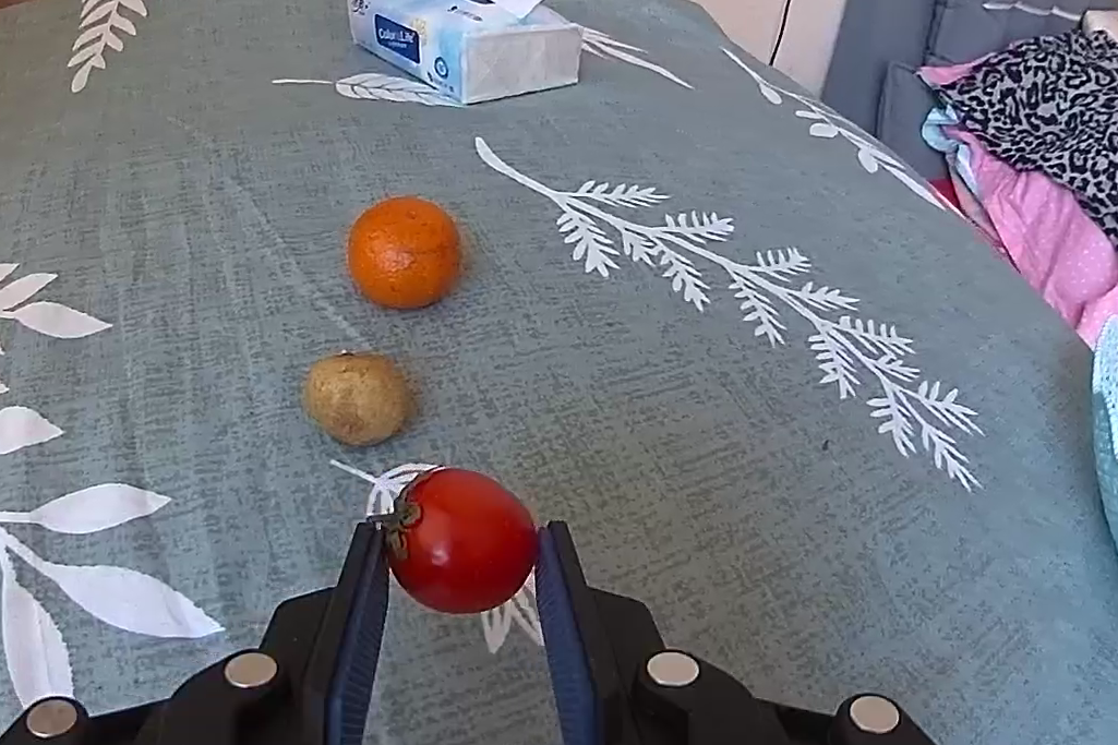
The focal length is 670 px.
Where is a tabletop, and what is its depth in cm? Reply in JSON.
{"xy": [140, 304], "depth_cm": 22.3}
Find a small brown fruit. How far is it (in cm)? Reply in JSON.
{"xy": [358, 396], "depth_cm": 17.8}
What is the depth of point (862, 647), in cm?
15.6
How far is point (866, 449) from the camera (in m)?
0.208
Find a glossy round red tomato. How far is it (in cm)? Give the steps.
Location: (465, 541)
Opposite edges: (399, 502), (522, 586)
Span in pixels = sqrt((522 - 399)^2 + (586 - 502)^2) = 149 px
Actual span: about 2.7 cm
Depth = focal length * actual span / span in pixels = 670 * 2.7 / 149 = 12.1 cm
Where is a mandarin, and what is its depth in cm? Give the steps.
Location: (406, 252)
Opposite edges: (346, 253), (463, 253)
Span in pixels = 463 - 346 = 117 px
Actual span: about 3.9 cm
Depth = focal length * actual span / span in pixels = 670 * 3.9 / 117 = 22.3 cm
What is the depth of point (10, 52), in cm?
36.3
